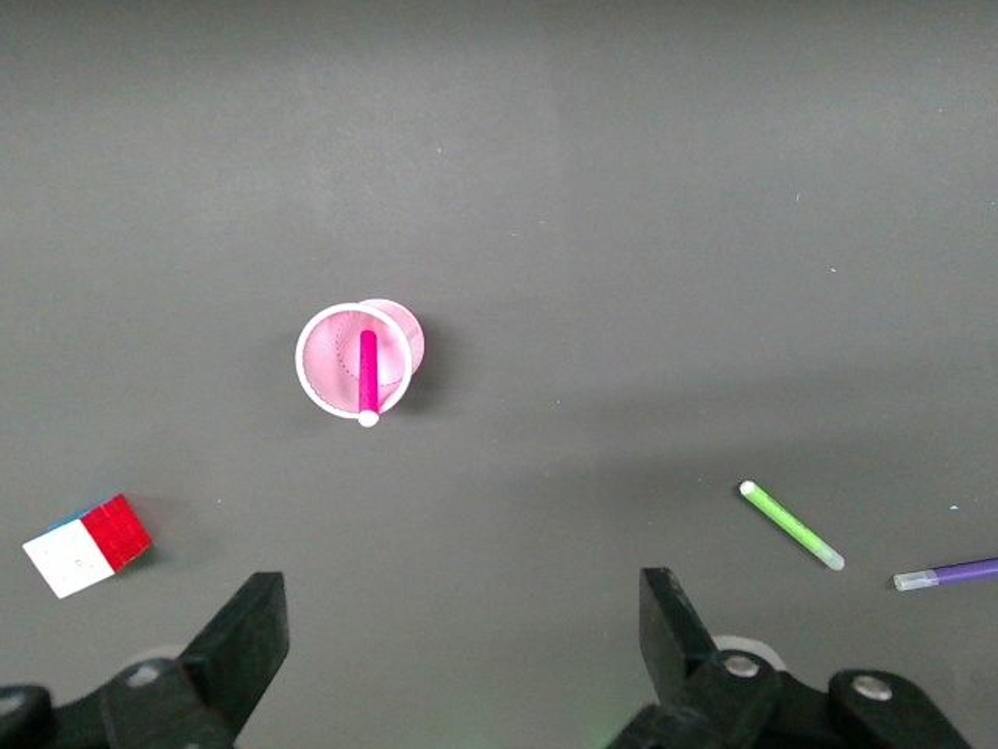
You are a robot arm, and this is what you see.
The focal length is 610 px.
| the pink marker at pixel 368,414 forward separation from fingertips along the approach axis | 11.6 in. |
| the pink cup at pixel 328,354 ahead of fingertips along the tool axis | 14.2 in. |
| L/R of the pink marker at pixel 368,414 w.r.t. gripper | Left. |
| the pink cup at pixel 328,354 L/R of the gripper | Left. |
